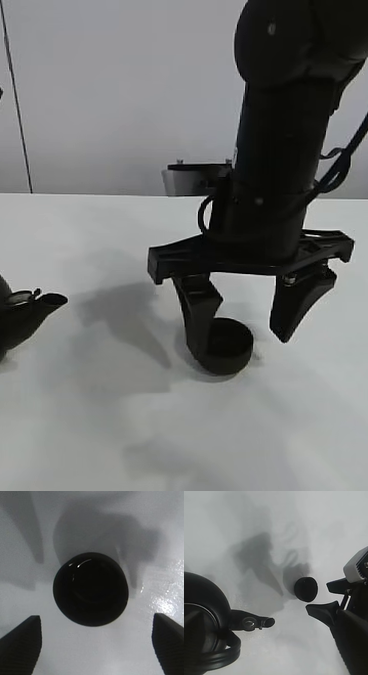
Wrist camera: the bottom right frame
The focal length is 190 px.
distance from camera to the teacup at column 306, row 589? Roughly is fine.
Roughly 0.38m from the viewpoint.
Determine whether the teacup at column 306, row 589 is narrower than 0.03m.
No.
